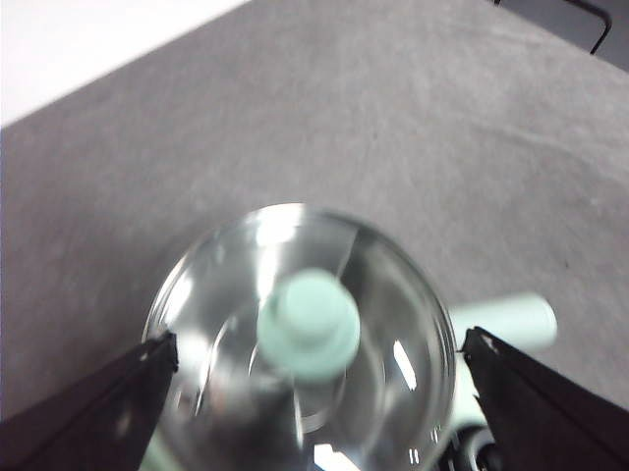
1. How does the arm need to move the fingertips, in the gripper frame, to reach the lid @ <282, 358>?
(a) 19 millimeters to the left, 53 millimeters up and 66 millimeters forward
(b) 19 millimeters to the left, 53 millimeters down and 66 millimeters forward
(b) 19 millimeters to the left, 53 millimeters down and 66 millimeters forward
